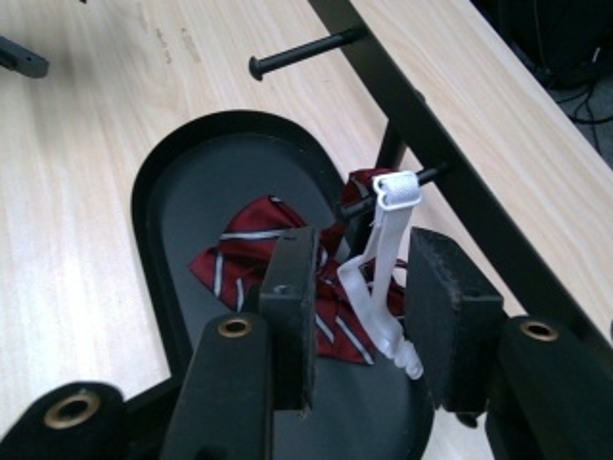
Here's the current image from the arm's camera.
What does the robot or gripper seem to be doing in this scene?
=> It seems to be handling a striped bow tie at a small rack, either hanging it on a peg or taking it off.
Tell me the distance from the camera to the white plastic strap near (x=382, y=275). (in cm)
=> 16.6
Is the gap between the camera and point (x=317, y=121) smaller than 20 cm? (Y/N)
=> N.
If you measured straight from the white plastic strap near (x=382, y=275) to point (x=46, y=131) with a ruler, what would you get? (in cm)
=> 33.8
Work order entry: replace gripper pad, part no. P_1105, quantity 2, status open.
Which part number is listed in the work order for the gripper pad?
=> The part number listed is P_1105.
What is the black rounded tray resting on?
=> A light wood-grain tabletop
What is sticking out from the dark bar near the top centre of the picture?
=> It is a thin black peg with a wider, rounded end.
